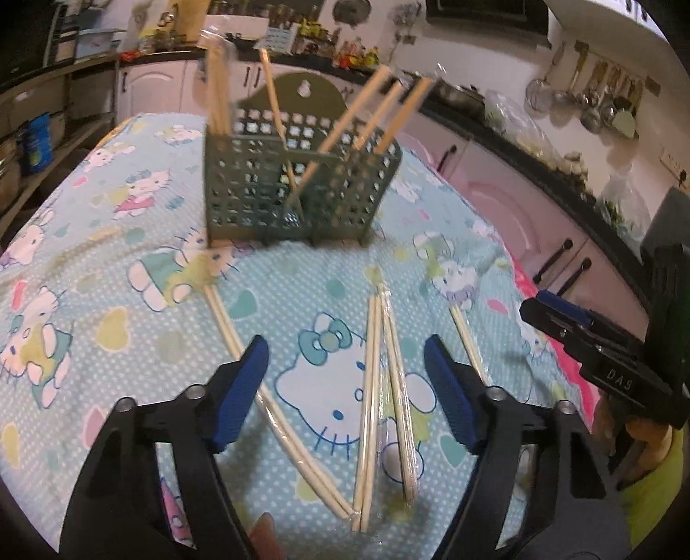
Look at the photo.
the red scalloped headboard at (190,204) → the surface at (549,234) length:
not in the image
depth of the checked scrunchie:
not found
can see the wrapped chopsticks:
yes
green slotted holder pixel:
(298,185)
